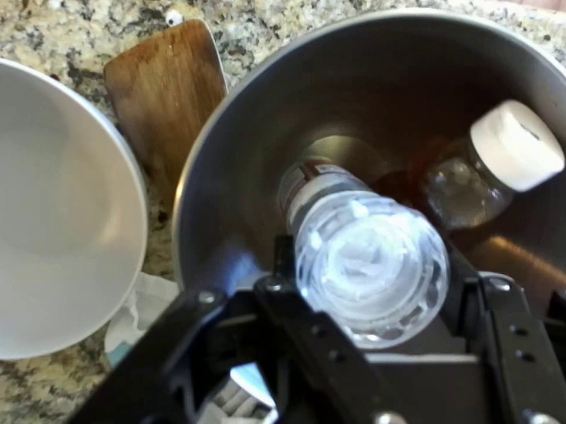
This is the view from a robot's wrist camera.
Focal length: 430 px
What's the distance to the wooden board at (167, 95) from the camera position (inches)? approximately 10.6 inches
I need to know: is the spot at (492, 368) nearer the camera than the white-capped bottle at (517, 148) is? yes
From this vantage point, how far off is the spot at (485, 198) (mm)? approximately 204 millimetres
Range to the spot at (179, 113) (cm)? approximately 27.5 centimetres
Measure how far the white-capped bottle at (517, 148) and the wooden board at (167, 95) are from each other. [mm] approximately 198 millimetres
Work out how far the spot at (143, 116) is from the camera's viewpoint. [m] approximately 0.274 metres
